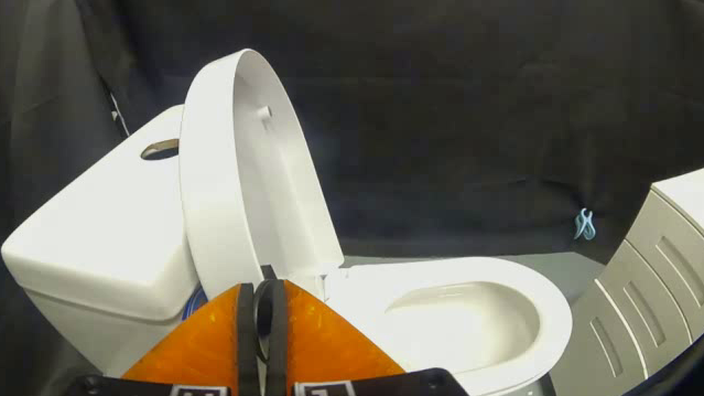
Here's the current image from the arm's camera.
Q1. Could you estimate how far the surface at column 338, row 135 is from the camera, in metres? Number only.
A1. 1.050

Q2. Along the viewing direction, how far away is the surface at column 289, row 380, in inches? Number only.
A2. 3.4

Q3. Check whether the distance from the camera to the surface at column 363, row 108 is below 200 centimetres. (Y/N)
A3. Y.

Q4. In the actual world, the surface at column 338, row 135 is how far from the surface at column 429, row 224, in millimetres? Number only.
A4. 523

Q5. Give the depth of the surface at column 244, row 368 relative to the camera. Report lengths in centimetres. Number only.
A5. 8.8

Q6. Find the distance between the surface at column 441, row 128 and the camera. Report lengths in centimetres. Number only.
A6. 106.2

